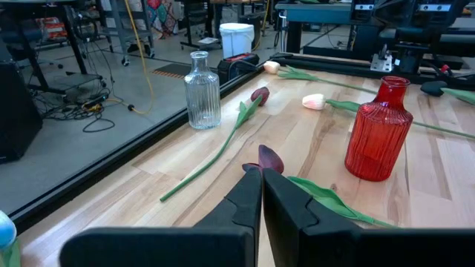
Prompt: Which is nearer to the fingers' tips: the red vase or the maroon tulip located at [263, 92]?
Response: red vase

